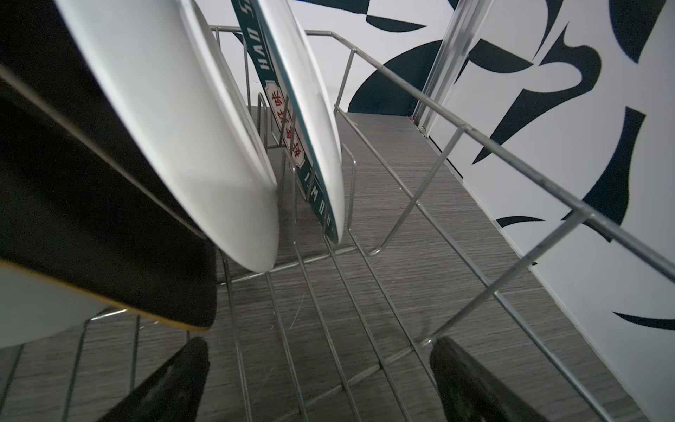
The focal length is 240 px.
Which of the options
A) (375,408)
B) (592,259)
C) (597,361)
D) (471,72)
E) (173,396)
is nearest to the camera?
(173,396)

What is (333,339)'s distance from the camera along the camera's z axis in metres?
0.167

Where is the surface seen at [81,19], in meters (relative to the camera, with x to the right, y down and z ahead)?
(-0.058, -0.044, 0.057)

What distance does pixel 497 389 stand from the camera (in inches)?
2.47

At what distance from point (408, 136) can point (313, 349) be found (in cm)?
33.9

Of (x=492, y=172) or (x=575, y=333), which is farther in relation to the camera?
(x=492, y=172)

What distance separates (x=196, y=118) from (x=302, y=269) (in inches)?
5.38

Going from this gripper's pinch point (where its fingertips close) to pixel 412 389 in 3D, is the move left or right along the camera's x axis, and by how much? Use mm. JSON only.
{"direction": "right", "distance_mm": 60}

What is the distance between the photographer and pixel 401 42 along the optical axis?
0.392 meters

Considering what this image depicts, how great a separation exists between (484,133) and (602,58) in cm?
13.4

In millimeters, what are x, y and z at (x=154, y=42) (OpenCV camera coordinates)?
(-54, -52, 76)

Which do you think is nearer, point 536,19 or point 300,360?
point 300,360

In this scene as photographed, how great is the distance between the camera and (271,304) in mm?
177

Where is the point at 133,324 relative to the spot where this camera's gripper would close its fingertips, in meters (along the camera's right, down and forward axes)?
(-0.121, 0.016, 0.059)

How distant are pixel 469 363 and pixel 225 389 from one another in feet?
0.441

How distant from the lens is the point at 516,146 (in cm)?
31.4

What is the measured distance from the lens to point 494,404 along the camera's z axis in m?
0.060

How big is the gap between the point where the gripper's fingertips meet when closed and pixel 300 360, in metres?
0.074

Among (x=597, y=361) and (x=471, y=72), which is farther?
(x=471, y=72)

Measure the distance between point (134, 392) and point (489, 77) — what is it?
476 mm

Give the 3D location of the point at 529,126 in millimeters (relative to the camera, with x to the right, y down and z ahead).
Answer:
(262, -104, 299)

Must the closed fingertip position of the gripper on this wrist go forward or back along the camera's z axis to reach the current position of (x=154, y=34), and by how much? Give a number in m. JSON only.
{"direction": "back", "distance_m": 0.017}

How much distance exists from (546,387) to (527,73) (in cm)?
32.5

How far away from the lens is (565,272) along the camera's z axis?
0.876 ft

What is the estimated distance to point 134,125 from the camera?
0.212 ft

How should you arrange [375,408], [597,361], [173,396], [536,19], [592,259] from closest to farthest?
[173,396]
[375,408]
[597,361]
[592,259]
[536,19]

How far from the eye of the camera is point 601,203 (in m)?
0.235
